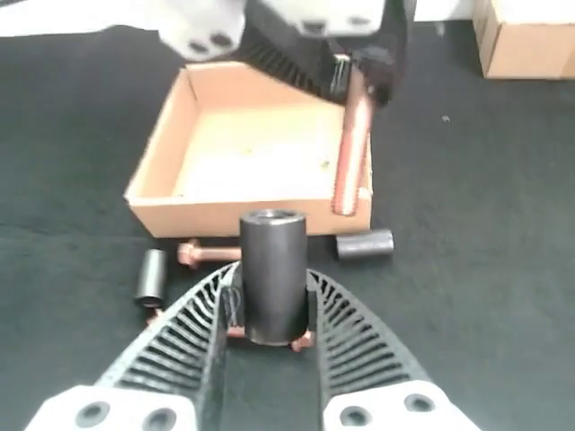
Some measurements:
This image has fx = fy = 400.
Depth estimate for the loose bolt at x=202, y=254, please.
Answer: 26.9 cm.
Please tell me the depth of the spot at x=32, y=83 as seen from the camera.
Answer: 45.9 cm.
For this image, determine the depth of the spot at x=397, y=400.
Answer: 7.7 cm.
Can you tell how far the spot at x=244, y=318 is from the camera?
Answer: 12.5 cm.
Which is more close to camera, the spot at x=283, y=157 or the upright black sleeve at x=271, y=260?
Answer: The upright black sleeve at x=271, y=260.
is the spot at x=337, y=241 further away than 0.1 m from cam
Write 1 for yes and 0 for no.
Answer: 1
